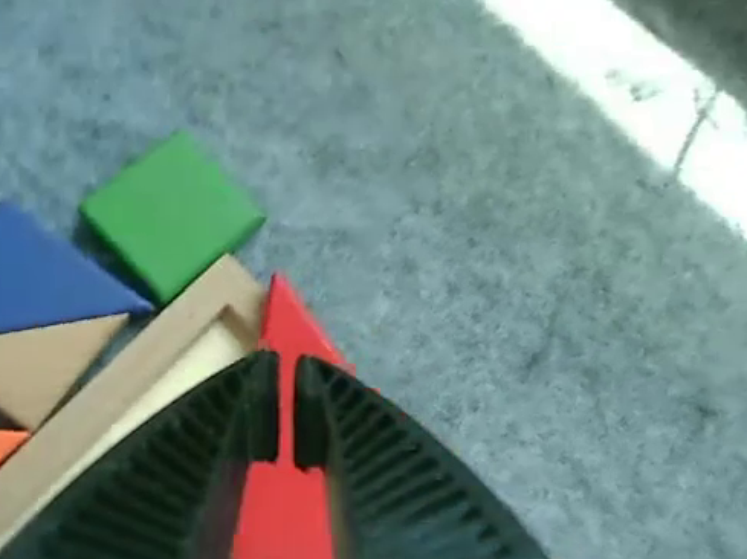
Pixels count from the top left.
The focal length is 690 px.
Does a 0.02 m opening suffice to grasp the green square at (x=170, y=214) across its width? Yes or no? no
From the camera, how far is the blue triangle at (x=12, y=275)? approx. 0.169 m
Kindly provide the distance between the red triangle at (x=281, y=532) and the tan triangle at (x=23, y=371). approx. 0.071 m
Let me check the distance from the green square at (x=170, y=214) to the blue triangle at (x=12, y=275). approx. 0.040 m
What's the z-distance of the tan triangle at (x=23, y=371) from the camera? approx. 0.163 m
